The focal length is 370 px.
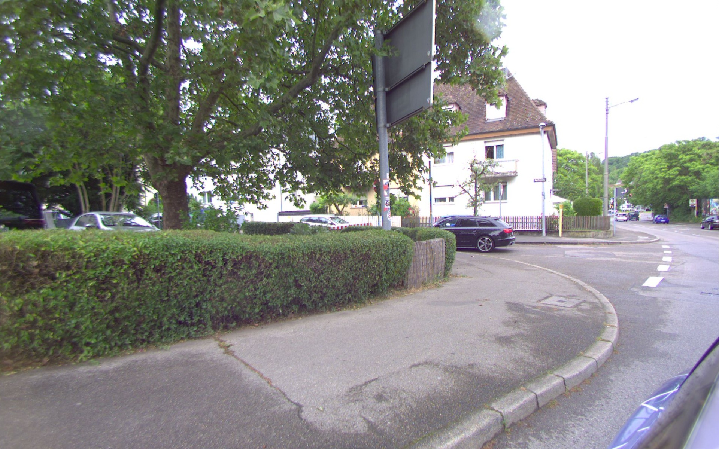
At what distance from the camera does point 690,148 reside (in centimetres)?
5557

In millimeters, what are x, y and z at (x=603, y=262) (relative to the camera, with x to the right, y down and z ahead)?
(7752, 1274, 11568)

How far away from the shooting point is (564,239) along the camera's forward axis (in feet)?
62.3

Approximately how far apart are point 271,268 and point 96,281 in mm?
1729

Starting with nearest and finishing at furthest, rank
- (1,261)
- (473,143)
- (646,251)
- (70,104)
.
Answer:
(1,261)
(70,104)
(646,251)
(473,143)

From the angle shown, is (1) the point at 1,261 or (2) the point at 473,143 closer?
(1) the point at 1,261

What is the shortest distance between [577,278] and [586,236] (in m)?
14.1

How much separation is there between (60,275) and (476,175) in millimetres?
23187

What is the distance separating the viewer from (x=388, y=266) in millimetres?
6009

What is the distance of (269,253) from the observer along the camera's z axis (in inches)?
168

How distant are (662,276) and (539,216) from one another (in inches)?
506

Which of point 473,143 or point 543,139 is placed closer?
point 543,139

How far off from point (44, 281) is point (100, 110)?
4470 millimetres

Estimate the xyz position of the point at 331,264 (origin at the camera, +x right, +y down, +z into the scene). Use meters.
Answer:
(-0.31, 0.57, 4.92)

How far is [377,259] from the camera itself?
5.62 metres

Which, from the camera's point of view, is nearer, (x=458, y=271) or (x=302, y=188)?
(x=458, y=271)

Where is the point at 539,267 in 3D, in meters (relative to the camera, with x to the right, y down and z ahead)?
(4.95, 1.21, 9.95)

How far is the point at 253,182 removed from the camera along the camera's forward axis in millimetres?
12159

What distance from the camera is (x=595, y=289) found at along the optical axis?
7233mm

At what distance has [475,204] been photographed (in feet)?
80.3

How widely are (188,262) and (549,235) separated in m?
20.9

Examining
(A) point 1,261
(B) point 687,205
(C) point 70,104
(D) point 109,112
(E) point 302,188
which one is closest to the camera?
(A) point 1,261

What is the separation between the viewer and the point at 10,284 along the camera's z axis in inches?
115
